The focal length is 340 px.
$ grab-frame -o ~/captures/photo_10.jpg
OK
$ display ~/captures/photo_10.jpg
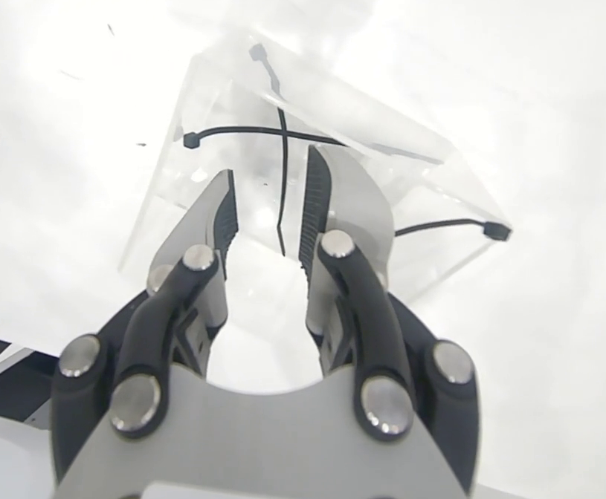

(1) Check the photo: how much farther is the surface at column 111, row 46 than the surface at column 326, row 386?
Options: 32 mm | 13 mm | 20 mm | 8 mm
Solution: 32 mm
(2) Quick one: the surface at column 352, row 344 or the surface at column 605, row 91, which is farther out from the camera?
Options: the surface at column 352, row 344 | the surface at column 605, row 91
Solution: the surface at column 605, row 91
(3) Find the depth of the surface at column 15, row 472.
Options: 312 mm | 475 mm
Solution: 312 mm
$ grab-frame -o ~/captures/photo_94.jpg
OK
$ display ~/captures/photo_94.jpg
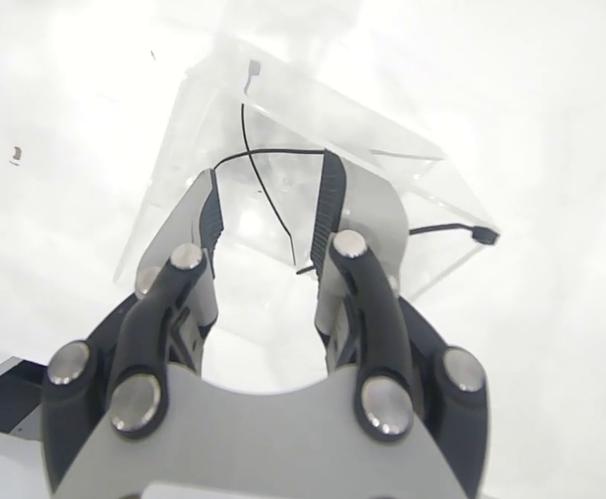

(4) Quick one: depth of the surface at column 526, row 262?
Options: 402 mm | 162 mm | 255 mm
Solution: 162 mm
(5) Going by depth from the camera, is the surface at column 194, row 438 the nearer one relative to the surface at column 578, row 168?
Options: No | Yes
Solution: Yes
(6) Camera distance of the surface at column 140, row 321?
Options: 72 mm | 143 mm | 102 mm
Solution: 72 mm
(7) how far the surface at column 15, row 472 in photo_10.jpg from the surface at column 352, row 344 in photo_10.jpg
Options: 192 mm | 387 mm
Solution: 387 mm
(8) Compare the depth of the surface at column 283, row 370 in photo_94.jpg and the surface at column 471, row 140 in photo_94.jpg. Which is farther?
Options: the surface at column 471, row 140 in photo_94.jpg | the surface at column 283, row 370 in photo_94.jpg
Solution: the surface at column 283, row 370 in photo_94.jpg
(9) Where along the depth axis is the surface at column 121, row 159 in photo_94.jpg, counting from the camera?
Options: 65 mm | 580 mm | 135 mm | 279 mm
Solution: 135 mm
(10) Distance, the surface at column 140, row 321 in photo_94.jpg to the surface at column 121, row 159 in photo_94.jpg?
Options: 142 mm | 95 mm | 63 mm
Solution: 95 mm
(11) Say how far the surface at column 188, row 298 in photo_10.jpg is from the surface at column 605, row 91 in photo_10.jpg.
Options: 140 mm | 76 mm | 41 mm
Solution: 140 mm
